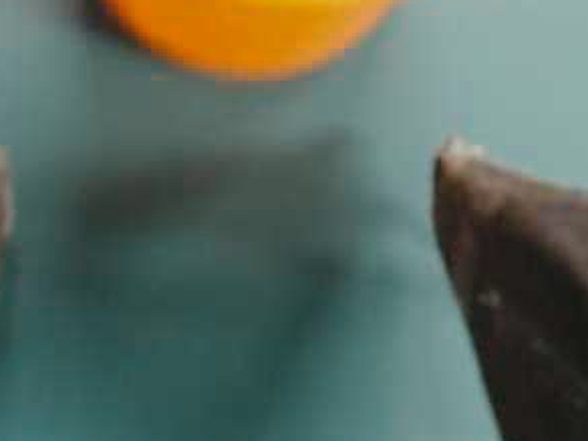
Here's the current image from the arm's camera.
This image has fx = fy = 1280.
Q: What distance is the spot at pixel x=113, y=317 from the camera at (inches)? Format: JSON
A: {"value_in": 6.7}
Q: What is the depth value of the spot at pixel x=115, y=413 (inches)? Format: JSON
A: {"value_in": 6.7}
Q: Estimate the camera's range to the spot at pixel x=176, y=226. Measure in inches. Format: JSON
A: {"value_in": 6.8}
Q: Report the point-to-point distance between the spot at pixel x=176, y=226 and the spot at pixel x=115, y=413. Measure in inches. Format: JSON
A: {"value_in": 1.0}
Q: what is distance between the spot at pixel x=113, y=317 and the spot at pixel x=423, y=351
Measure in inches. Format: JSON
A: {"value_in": 1.6}
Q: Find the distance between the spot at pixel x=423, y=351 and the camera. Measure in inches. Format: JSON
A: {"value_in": 6.9}
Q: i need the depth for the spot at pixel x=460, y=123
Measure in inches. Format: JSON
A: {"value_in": 7.1}
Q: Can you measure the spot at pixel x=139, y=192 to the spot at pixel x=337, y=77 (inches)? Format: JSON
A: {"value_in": 1.2}
